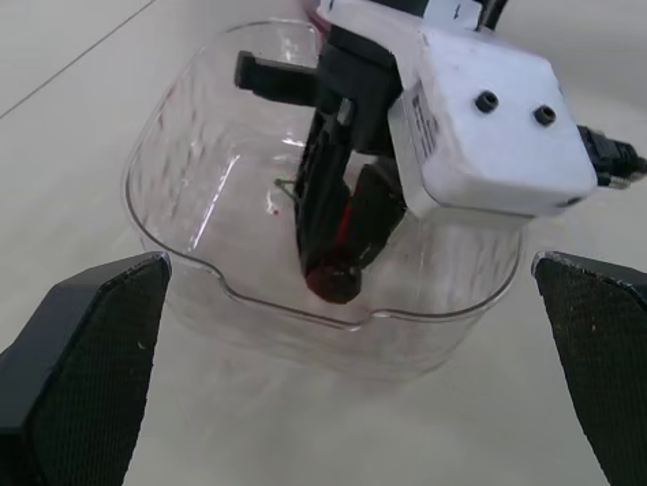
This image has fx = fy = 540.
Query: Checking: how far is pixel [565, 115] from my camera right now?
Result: 13.2cm
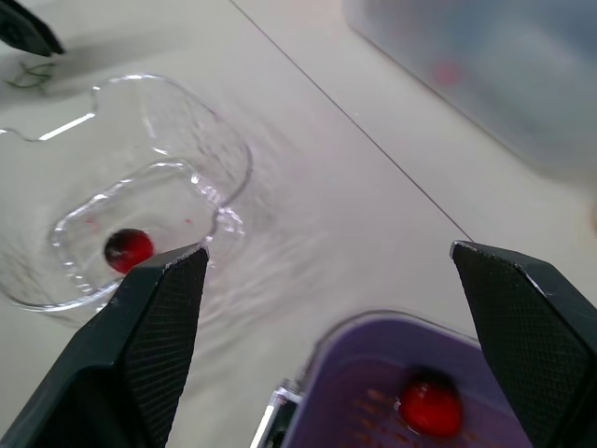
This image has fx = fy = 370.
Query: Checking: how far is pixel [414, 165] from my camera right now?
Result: 32.2cm
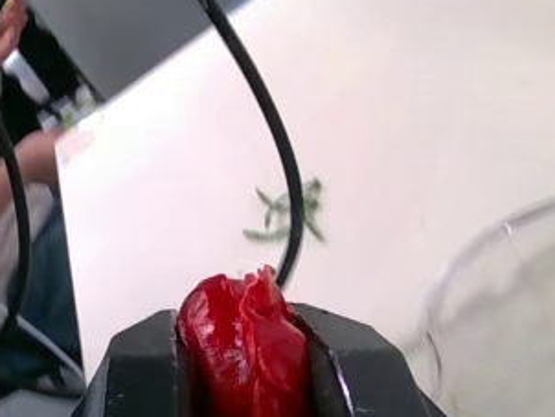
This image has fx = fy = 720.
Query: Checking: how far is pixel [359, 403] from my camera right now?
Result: 6.9cm
